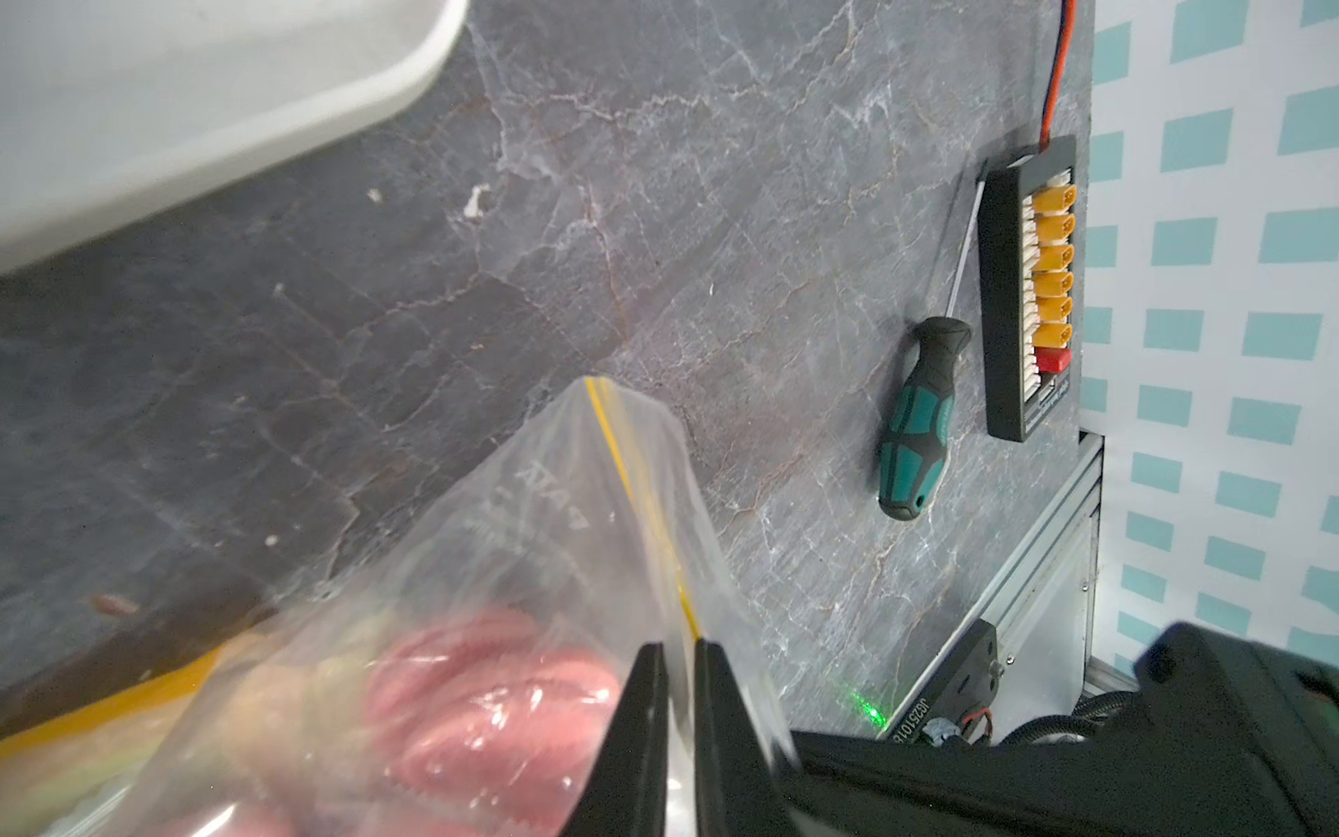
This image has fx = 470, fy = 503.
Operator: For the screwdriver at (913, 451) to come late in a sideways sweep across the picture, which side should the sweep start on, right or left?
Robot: Left
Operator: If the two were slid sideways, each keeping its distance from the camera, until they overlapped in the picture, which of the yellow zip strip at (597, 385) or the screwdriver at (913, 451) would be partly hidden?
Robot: The screwdriver
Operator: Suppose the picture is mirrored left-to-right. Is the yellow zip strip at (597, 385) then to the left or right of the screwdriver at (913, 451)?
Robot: Right
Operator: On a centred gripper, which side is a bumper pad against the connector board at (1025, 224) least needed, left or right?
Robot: Left
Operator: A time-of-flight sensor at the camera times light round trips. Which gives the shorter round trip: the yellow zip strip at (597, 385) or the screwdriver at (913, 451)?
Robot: The yellow zip strip
